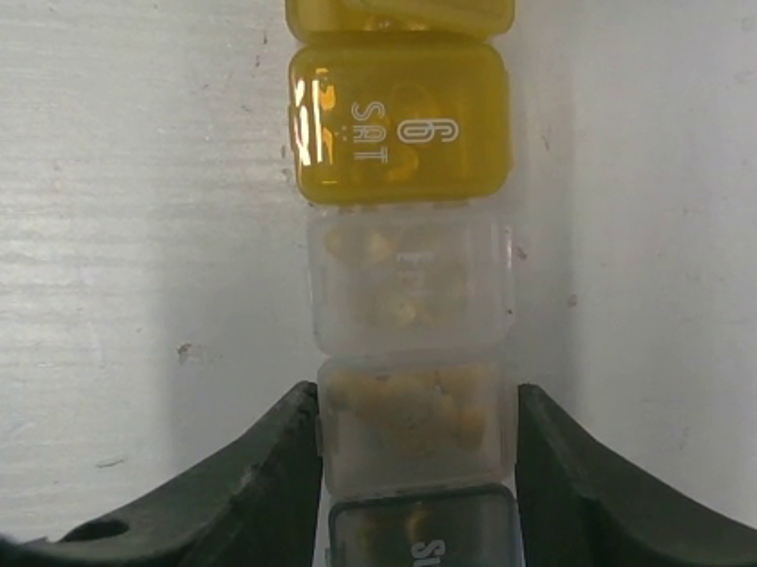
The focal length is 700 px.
Distance of the yellow lid at (399, 119) from the lens? Somewhere near 12.8 centimeters.
How much jaw opening does the yellow lid at (399, 119) require? About 4.1 centimeters.
